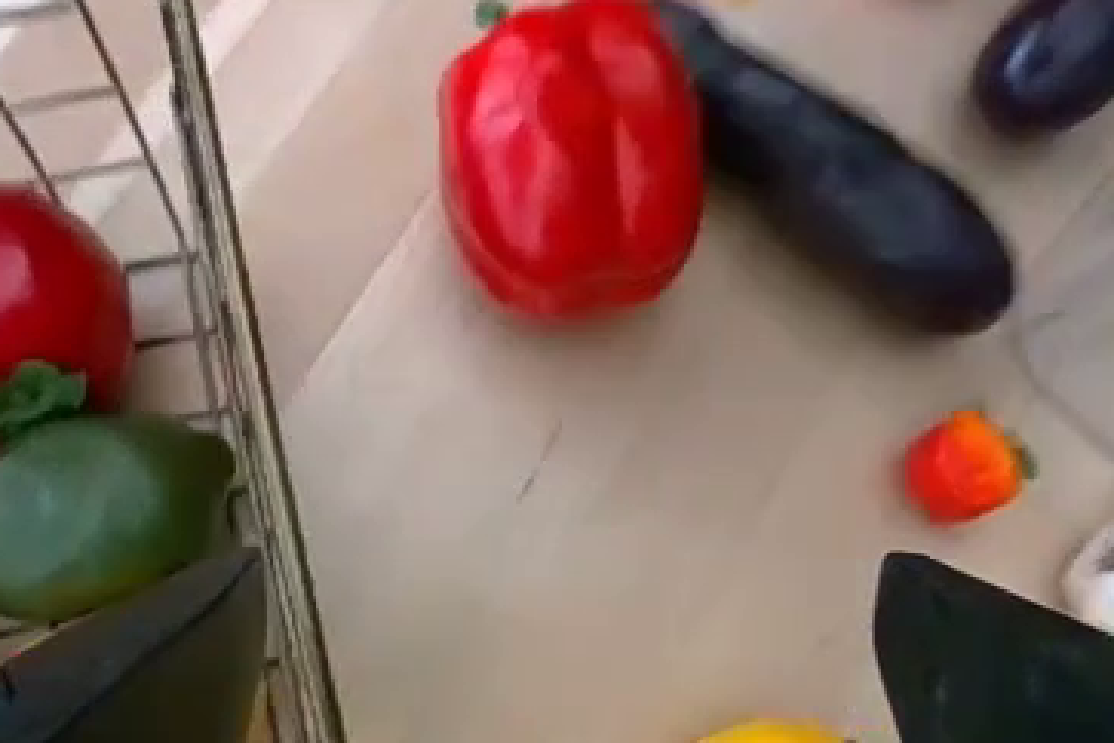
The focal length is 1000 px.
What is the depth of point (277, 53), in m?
0.321
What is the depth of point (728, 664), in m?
0.293
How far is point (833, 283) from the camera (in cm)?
31.9
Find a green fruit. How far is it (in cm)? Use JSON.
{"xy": [90, 505], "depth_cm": 24.5}
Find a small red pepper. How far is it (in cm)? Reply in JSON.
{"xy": [569, 99], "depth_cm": 24.6}
